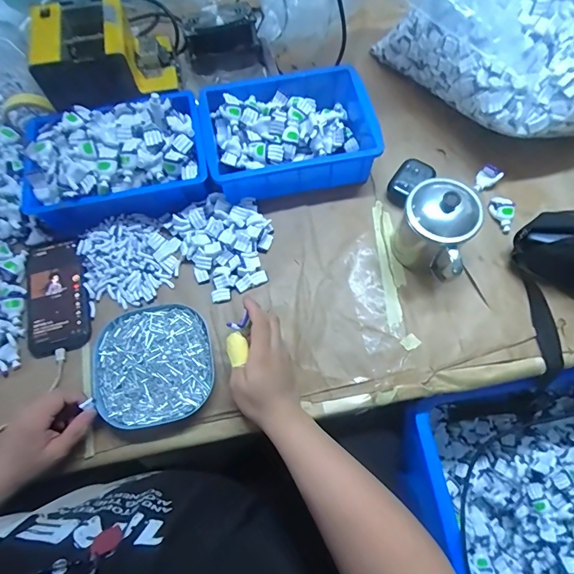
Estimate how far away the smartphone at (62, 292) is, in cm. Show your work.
Opposite edges: (58, 242), (66, 351)
Actual span parallel to the image plane ≈ 15.2 cm
Span in pixels = sqrt((66 - 58)^2 + (351 - 242)^2) = 109 px
Focal length ≈ 380 px
Distance = focal length * actual span / span in pixels = 380 * 15.2 / 109 = 53.0 cm
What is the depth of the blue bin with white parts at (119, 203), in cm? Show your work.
Opposite edges: (22, 183), (204, 149)
Actual span parallel to the image plane ≈ 26.4 cm
Span in pixels = sqrt((204 - 22)^2 + (183 - 149)^2) = 185 px
Distance = focal length * actual span / span in pixels = 380 * 26.4 / 185 = 54.2 cm
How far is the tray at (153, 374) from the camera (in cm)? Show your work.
Opposite edges: (155, 306), (154, 427)
Actual span parallel to the image plane ≈ 15.1 cm
Span in pixels = sqrt((155 - 154)^2 + (427 - 306)^2) = 121 px
Distance = focal length * actual span / span in pixels = 380 * 15.1 / 121 = 47.4 cm
